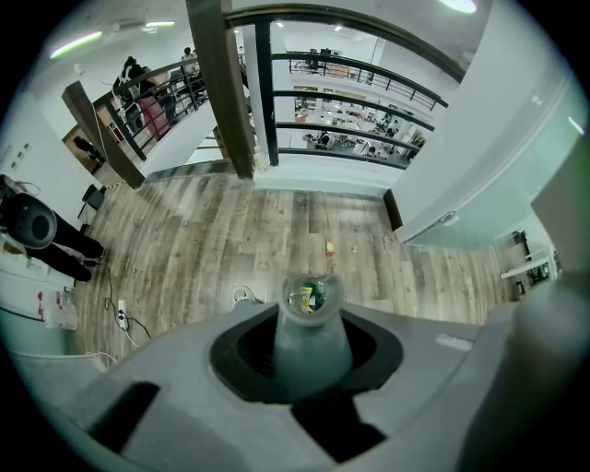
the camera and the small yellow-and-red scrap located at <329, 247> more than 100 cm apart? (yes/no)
No
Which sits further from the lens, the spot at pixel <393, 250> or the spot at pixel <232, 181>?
The spot at pixel <232, 181>
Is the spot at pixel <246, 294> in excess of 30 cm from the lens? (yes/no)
Yes
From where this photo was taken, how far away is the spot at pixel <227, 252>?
82.1 cm
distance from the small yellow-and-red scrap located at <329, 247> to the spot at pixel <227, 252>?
64.8 cm
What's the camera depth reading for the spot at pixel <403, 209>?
83.8 cm
